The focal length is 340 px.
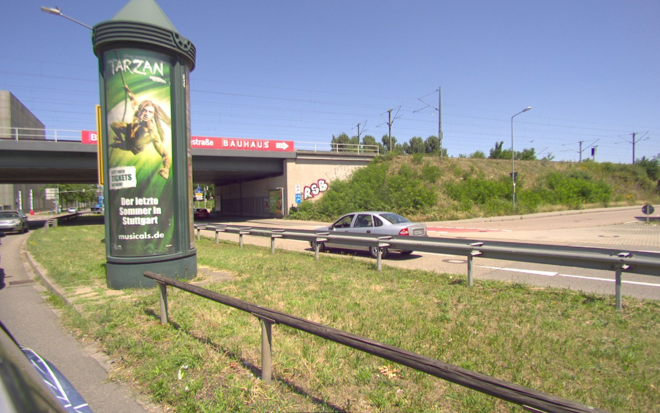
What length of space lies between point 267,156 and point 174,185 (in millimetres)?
28308

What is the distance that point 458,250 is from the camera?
657 centimetres

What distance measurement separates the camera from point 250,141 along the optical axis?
33200 millimetres

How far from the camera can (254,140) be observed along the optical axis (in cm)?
3336

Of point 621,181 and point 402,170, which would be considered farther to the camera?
point 621,181

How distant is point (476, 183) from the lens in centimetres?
3472

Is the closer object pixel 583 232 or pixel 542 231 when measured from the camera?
pixel 583 232

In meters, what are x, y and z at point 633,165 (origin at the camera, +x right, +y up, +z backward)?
(46.13, 5.76, -51.23)

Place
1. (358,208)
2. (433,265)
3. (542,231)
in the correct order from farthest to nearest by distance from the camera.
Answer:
(358,208) → (542,231) → (433,265)

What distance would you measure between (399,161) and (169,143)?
3404 cm

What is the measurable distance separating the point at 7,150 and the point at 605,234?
39068 mm

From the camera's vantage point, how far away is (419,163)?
1475 inches

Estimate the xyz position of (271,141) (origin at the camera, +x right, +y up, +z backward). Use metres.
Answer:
(-5.26, 6.18, -34.02)

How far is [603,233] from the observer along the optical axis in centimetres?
1717

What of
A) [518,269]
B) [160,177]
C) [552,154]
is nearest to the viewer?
[160,177]

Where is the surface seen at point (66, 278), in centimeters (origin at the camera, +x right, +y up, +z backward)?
(-503, -139, -668)

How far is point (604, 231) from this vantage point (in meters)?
18.3

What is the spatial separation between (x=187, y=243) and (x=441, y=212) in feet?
83.3

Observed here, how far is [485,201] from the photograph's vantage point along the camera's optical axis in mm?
31932

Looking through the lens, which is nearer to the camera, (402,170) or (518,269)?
(518,269)

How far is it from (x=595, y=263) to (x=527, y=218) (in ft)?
82.1

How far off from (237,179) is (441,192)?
2655 centimetres

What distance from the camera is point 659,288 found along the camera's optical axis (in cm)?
617
